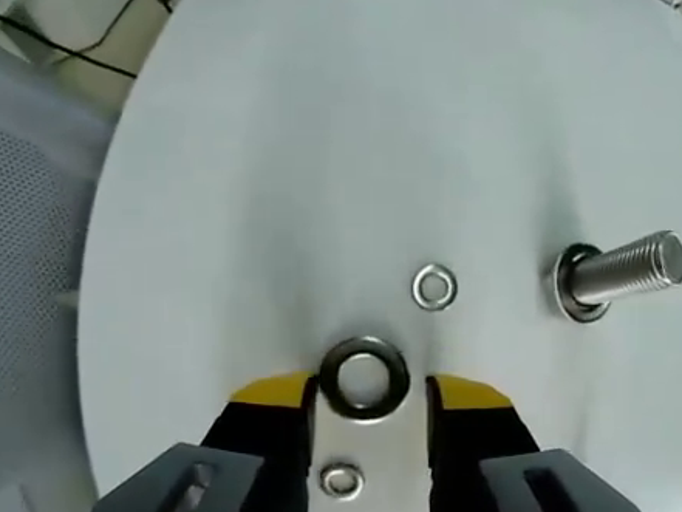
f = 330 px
the large washer located at (364, 376) depth (from camera) (millimeters):
123
distance between the bolt located at (616, 269) and the large washer located at (364, 376) (millimeters):
101
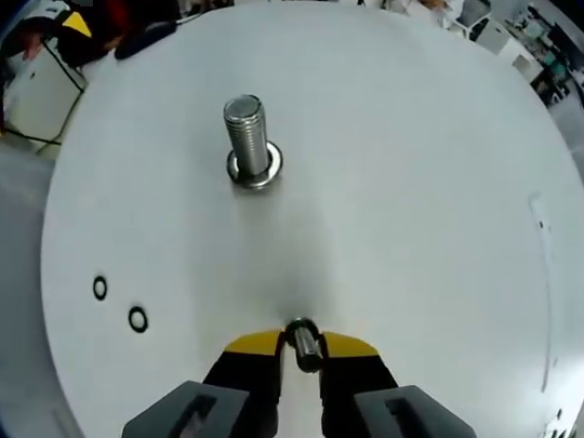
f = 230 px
the spot at (287, 251) depth (from camera) (millimeters):
142
distance between the spot at (346, 234) and the large bolt located at (249, 137) (millimeters):
86
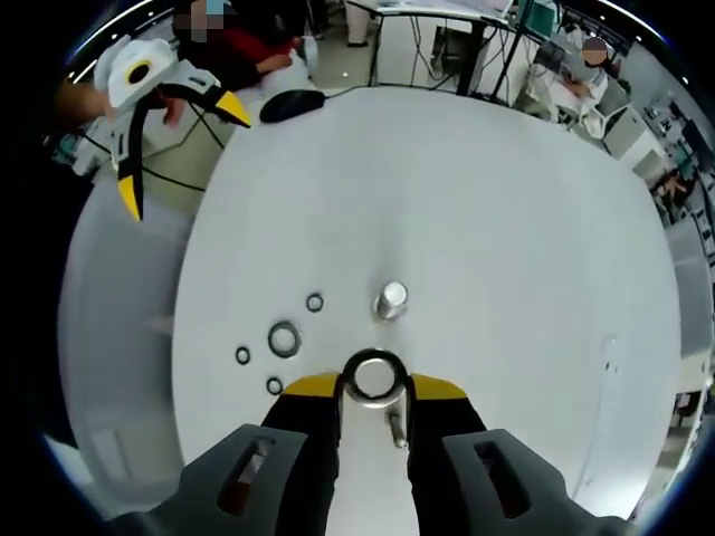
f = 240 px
the small bolt located at (394, 423) depth (from camera) (millimeters):
166
distance between the large bolt located at (390, 298) and the spot at (439, 341) (millimeters):
89
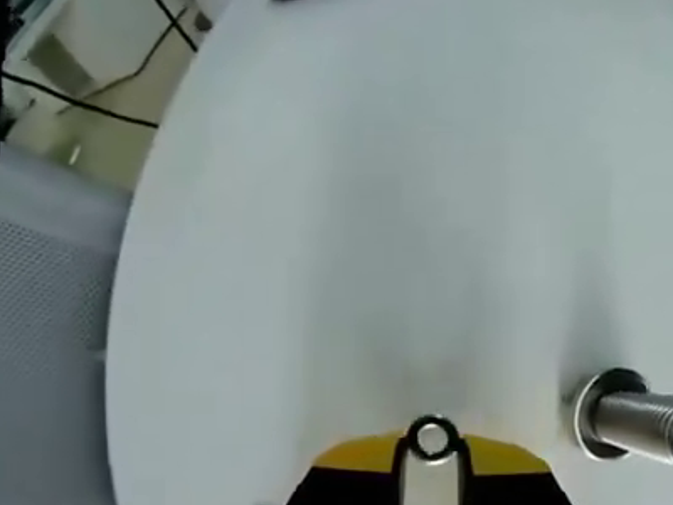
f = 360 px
the upright steel bolt located at (650, 423) depth (from camera) (millimeters):
57
distance between the upright steel bolt located at (650, 423) and the small metal washer located at (429, 441) (millimeters):
79
